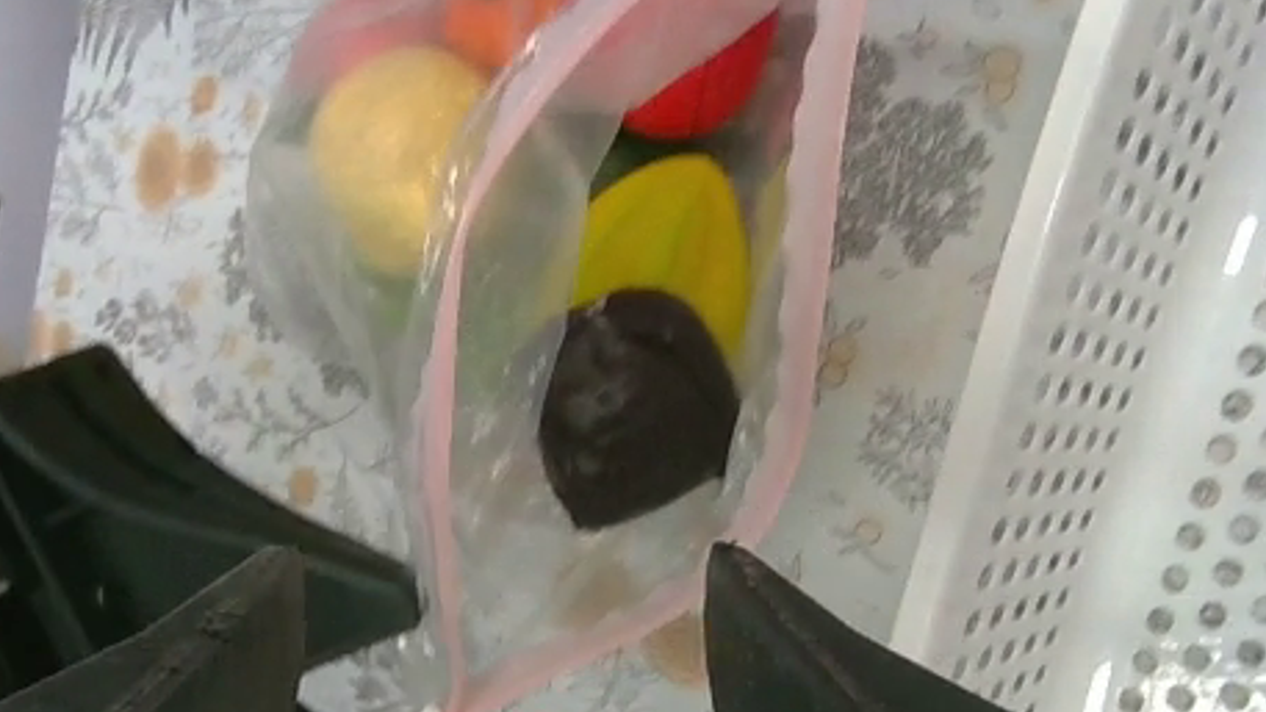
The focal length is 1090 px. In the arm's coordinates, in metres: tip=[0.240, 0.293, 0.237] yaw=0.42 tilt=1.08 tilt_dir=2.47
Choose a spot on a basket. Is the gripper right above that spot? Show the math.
Basket: pixel (1156, 566)
Spot straight below the gripper: (1009, 515)
Error right in the image ≈ 0.039 m
Error up in the image ≈ -0.012 m
Image right, in the arm's axes = (cos(yaw), sin(yaw)) = (cos(0.42), sin(0.42)) = (0.913, 0.408)
Image up, in the arm's axes = (-sin(yaw), cos(yaw)) = (-0.408, 0.913)
Move = error right * image right + error up * image up = 0.039 * (0.913, 0.408) + (-0.012) * (-0.408, 0.913) = (0.041, 0.005) m
Goal = tip + move = (0.240, 0.293) + (0.041, 0.005) = (0.281, 0.298) m
Distance to move = sqrt(0.041^2 + 0.005^2) = 0.041 m
Lined up (within 0.02 m)? 0.041 >= 0.02, so no
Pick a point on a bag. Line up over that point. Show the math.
Bag: pixel (547, 159)
Spot straight below the gripper: (1009, 515)
Error right in the image ≈ -0.054 m
Error up in the image ≈ 0.083 m
Image right, in the arm's axes = (cos(yaw), sin(yaw)) = (cos(0.42), sin(0.42)) = (0.913, 0.408)
Image up, in the arm's axes = (-sin(yaw), cos(yaw)) = (-0.408, 0.913)
Move = error right * image right + error up * image up = -0.054 * (0.913, 0.408) + 0.083 * (-0.408, 0.913) = (-0.083, 0.054) m
Goal = tip + move = (0.240, 0.293) + (-0.083, 0.054) = (0.157, 0.347) m
Distance to move = sqrt((-0.083)^2 + 0.054^2) = 0.099 m
Lined up before moving (within 0.02 m)? 0.099 >= 0.02, so no
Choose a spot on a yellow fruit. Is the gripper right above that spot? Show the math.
Yellow fruit: pixel (386, 128)
Spot straight below the gripper: (1009, 515)
Error right in the image ≈ -0.162 m
Error up in the image ≈ 0.124 m
Image right, in the arm's axes = (cos(yaw), sin(yaw)) = (cos(0.42), sin(0.42)) = (0.913, 0.408)
Image up, in the arm's axes = (-sin(yaw), cos(yaw)) = (-0.408, 0.913)
Move = error right * image right + error up * image up = -0.162 * (0.913, 0.408) + 0.124 * (-0.408, 0.913) = (-0.198, 0.047) m
Goal = tip + move = (0.240, 0.293) + (-0.198, 0.047) = (0.042, 0.340) m
Distance to move = sqrt((-0.198)^2 + 0.047^2) = 0.204 m
Lined up (within 0.02 m)? 0.204 >= 0.02, so no
